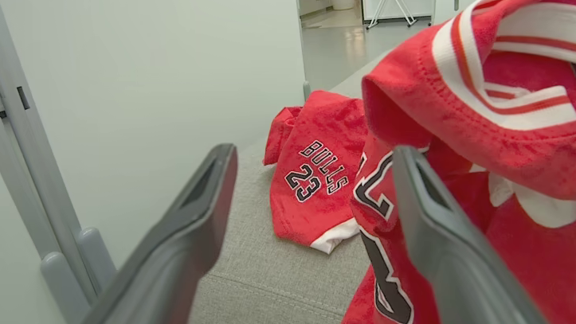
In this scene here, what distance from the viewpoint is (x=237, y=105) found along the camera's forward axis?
105.7 cm

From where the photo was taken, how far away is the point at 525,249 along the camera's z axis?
19.3cm

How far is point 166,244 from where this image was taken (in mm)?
73

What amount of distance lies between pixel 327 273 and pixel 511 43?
26.0cm

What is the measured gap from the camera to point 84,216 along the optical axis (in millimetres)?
686

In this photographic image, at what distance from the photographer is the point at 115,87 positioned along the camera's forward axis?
0.715 m

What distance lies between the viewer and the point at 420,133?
0.164 metres

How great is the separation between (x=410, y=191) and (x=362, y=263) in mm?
285

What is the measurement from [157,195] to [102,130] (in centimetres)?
18.7

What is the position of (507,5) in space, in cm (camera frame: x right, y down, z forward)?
(8.7, -6.2, 14.7)

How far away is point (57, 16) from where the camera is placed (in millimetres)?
606

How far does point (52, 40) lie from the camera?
604 mm

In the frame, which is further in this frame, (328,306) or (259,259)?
(259,259)

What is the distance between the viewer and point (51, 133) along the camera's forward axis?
2.039ft

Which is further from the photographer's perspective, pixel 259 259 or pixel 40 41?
pixel 40 41

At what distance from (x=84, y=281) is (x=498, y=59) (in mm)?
725

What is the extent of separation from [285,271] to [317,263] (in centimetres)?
3.1

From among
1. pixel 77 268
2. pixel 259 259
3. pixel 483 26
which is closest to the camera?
pixel 483 26

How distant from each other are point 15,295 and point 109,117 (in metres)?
0.314

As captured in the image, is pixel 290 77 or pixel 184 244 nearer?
pixel 184 244

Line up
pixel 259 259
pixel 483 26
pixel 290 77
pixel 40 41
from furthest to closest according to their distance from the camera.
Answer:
pixel 290 77, pixel 40 41, pixel 259 259, pixel 483 26

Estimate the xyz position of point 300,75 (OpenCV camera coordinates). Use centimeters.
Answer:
(4.9, -31.0, 137.9)

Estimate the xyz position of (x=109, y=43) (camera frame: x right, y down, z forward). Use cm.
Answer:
(-31.7, -21.2, 69.4)
